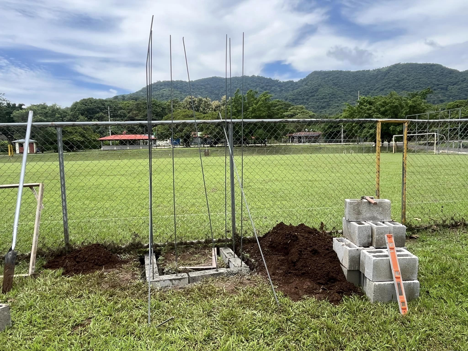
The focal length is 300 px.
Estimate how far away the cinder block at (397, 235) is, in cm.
302.7
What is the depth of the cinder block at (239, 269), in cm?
333.8
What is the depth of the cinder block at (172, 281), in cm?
308.6
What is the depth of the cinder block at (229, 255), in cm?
384.6
